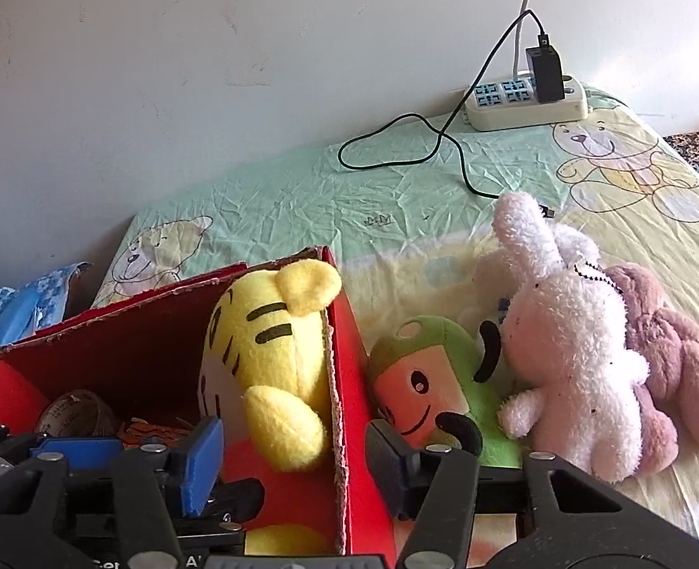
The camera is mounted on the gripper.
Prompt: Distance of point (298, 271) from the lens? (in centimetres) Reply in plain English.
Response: From where the picture was taken, point (298, 271) is about 23.3cm away.

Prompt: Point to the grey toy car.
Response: No grey toy car in view, so I can't say.

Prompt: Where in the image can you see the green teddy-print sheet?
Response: (294, 197)

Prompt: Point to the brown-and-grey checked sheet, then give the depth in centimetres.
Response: I can't tell, because I don't see any brown-and-grey checked sheet.

